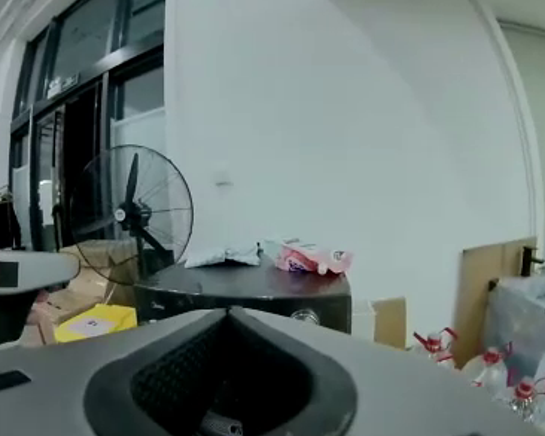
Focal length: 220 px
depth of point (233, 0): 1154 mm
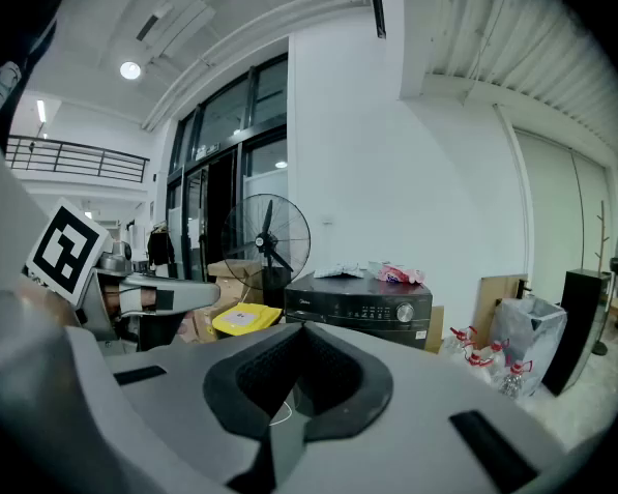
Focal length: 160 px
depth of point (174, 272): 2598 mm
